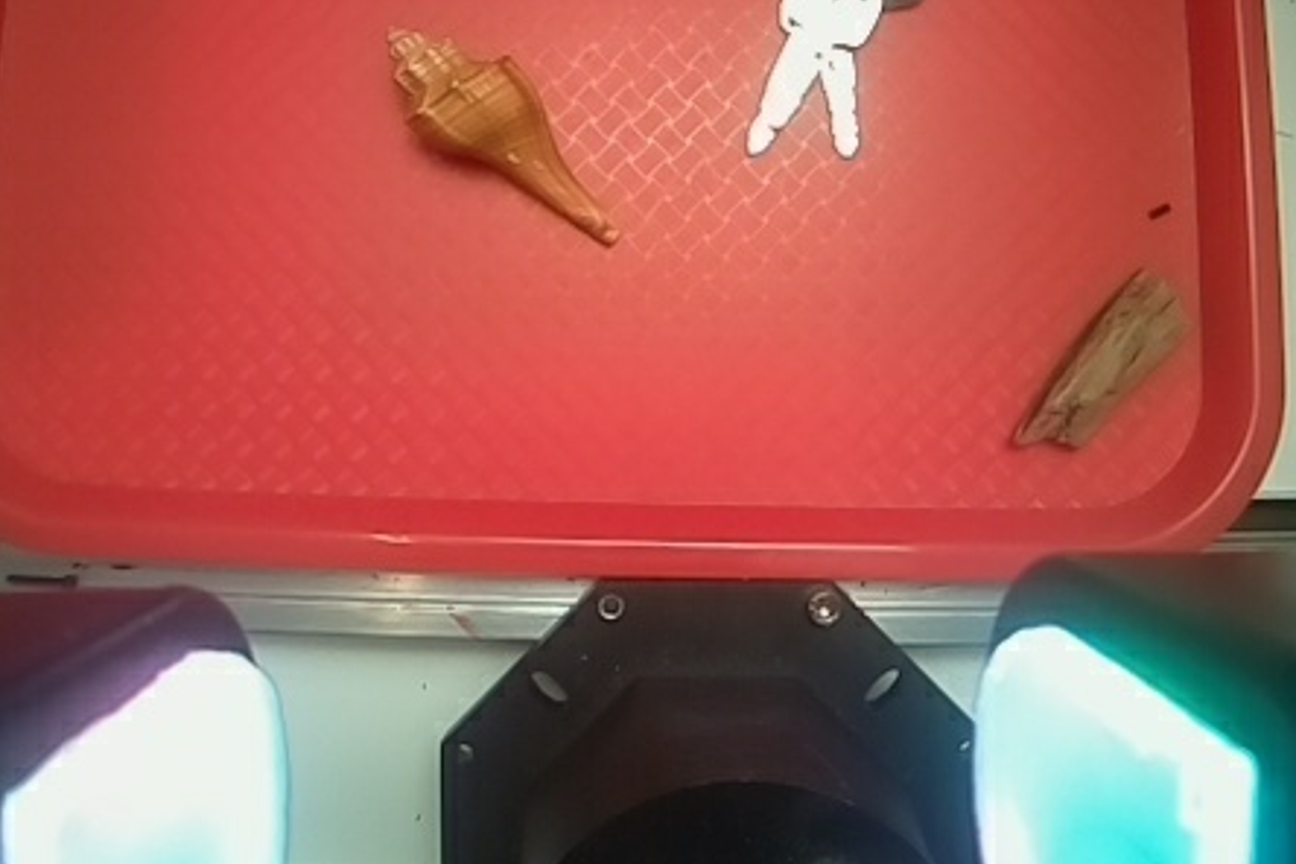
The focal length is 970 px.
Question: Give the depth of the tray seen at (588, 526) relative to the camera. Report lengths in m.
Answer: 0.282 meters

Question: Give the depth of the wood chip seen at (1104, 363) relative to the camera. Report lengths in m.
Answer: 0.285 meters

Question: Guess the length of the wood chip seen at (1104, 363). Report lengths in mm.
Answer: 62 millimeters

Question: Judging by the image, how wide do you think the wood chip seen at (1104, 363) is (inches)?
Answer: 0.9 inches

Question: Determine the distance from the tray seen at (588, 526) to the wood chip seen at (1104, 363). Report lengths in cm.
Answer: 16.3 centimeters

